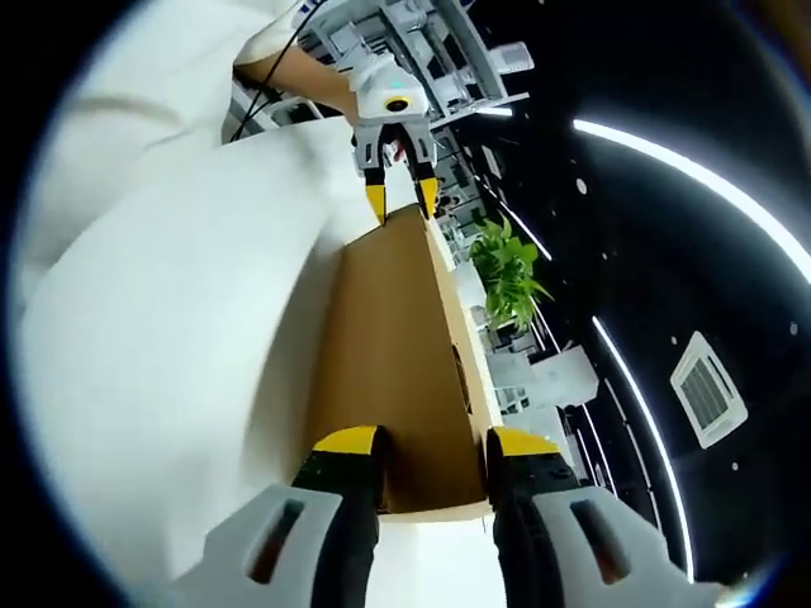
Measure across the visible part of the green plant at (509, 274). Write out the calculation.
Actual span ≈ 37.2 cm
Edge pixels: (493, 222), (526, 326)
Span in the image = sqrt((526 - 493)^2 + (326 - 222)^2) = 109 px
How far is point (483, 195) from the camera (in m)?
5.354
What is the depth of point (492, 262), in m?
0.795
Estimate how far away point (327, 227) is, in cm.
29.1
